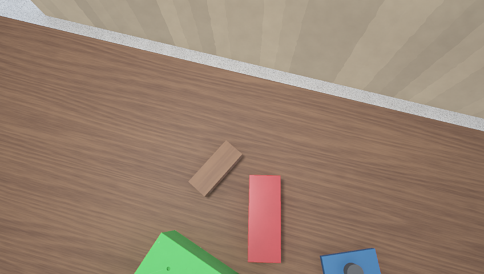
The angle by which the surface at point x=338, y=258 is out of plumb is 90 deg.
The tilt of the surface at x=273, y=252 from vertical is 90 deg.
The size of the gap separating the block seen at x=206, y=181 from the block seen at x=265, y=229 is 28 mm.
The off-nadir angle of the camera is 14 deg.
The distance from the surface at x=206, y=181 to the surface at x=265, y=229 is 104 mm.
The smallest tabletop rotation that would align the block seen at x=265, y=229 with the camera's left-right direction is 89 deg.
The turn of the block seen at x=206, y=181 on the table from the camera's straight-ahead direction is 46 deg.
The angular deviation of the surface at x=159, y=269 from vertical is 90 deg.
